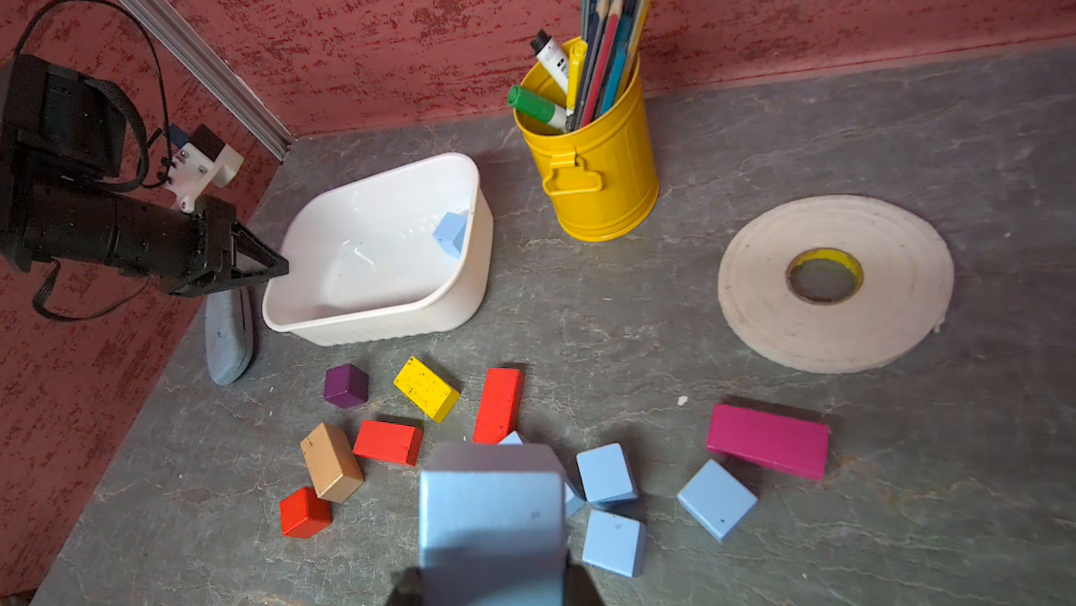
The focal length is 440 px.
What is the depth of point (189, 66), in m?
0.66
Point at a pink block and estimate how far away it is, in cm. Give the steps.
Position in the image: (779, 443)
Edges: (763, 465), (775, 414)
Size in pixels = sqrt((775 - 763)^2 + (465 - 414)^2) = 52 px
Real size ≈ 3.0 cm
Depth = focal length * real size / size in pixels = 440 * 3.0 / 52 = 25.4 cm
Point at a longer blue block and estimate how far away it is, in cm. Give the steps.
Position in the image: (490, 489)
Edges: (419, 536), (564, 538)
Size in pixels = sqrt((564 - 419)^2 + (538 - 536)^2) = 145 px
Real size ≈ 3.0 cm
Depth = focal length * real size / size in pixels = 440 * 3.0 / 145 = 9.1 cm
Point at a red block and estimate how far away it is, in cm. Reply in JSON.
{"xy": [390, 443], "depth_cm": 38.3}
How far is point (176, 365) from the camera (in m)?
0.61
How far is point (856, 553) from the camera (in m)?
0.24
